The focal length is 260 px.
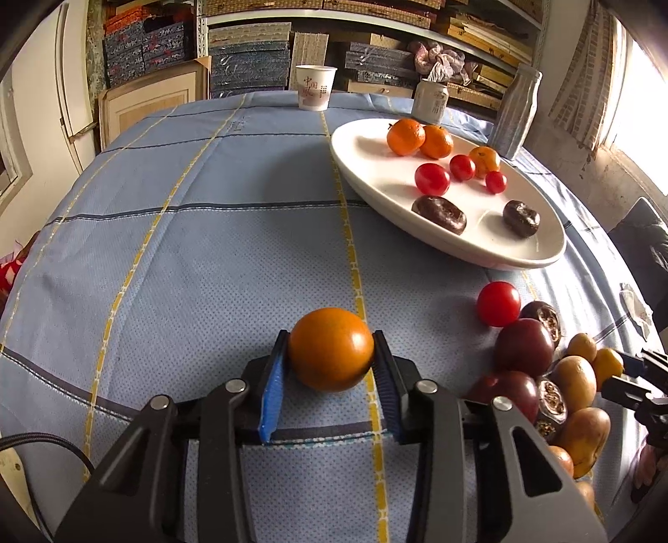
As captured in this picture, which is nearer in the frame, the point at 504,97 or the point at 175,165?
the point at 175,165

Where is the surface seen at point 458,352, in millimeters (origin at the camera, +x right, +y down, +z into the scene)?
(75, 45, 132)

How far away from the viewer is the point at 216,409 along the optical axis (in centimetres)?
6.5

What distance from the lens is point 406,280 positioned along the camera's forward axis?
0.16 metres

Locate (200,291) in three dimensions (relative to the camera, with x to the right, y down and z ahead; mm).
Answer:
(-78, 10, 141)

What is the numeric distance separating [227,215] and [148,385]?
13.5 cm

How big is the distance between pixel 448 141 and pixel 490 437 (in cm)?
30.4

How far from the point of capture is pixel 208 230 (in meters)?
0.17

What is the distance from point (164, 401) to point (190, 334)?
64 millimetres

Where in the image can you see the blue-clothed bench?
(209, 259)

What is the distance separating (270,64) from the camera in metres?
0.89

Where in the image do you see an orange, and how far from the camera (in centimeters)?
(331, 355), 9.4 centimeters

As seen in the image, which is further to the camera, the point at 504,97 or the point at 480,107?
the point at 480,107

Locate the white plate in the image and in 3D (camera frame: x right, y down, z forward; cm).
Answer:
(376, 196), at (2.9, -4.9, 15.4)

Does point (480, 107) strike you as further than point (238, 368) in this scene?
Yes

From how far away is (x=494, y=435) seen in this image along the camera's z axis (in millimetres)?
52

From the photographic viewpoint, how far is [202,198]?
19.8 cm

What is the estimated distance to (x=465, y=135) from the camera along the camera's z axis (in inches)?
16.41

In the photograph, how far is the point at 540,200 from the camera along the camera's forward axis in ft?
0.71

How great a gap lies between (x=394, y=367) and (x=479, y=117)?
1.58 m
